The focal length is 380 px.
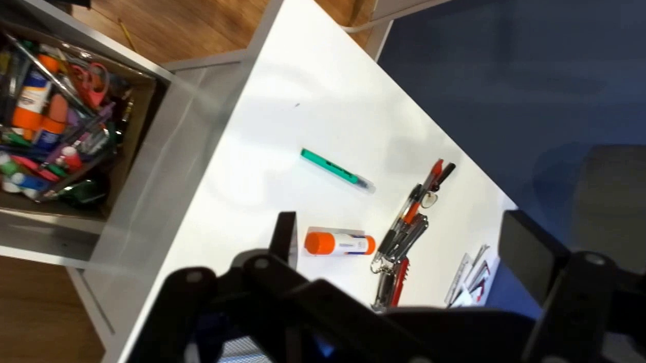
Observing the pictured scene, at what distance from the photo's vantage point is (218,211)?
0.368 meters

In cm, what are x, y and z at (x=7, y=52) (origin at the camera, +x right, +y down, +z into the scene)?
(-42.2, -17.3, 51.1)

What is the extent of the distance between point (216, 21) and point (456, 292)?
933 mm

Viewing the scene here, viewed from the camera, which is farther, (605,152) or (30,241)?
(605,152)

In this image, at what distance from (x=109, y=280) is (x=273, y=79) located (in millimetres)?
326

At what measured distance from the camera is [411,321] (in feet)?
0.301

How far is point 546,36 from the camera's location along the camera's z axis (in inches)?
38.56

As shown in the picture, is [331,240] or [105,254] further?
[105,254]

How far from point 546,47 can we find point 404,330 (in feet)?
3.653

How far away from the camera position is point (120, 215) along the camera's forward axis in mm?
552

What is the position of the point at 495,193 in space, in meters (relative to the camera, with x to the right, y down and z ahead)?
(0.349, 0.025, 0.760)

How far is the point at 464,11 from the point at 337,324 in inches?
53.38

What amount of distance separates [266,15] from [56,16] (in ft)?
1.141

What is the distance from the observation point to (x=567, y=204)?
802 mm

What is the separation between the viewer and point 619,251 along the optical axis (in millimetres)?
674

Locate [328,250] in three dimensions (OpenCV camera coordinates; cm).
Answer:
(0.6, 8.1, 43.9)

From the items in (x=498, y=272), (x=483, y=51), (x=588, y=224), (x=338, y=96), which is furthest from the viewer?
(x=483, y=51)

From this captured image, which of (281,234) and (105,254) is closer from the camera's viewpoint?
(281,234)

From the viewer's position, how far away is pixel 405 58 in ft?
4.476

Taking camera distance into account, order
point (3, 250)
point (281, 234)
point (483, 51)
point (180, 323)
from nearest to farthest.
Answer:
point (180, 323), point (281, 234), point (3, 250), point (483, 51)

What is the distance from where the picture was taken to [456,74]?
45.46 inches

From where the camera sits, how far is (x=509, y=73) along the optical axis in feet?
3.346

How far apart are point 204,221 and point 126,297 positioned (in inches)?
4.75
